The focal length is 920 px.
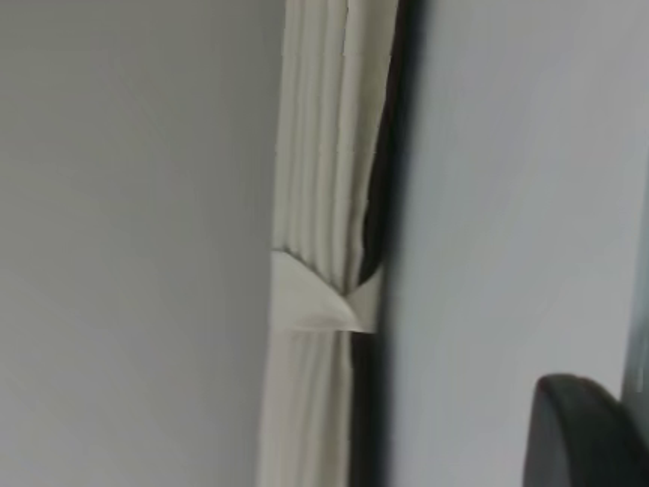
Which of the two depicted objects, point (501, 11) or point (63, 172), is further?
point (63, 172)

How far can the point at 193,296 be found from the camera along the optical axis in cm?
135.9

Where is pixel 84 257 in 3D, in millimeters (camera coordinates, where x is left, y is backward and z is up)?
(350, -1336, -21)

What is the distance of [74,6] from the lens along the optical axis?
1.279 m

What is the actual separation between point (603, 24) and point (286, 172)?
0.708 meters

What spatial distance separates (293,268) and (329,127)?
0.218 meters

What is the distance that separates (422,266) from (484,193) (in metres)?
0.222

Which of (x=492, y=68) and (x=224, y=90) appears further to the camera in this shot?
(x=224, y=90)

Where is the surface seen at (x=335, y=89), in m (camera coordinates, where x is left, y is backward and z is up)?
(-0.014, -1.160, 0.195)

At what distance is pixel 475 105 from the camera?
87.6 cm

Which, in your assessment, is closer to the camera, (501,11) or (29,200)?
(501,11)

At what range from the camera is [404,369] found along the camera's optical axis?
1.138 metres

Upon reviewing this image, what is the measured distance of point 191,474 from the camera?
1.398 metres

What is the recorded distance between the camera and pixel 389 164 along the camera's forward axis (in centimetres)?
118.6

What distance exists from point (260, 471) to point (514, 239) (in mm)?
755

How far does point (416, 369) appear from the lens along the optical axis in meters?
1.079

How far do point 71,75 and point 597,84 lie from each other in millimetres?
869

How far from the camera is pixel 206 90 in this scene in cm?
131.5

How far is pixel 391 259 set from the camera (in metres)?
1.222

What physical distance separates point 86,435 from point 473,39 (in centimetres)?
84.5

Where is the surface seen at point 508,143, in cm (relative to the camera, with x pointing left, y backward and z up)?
(-15.6, -78.7, 8.5)
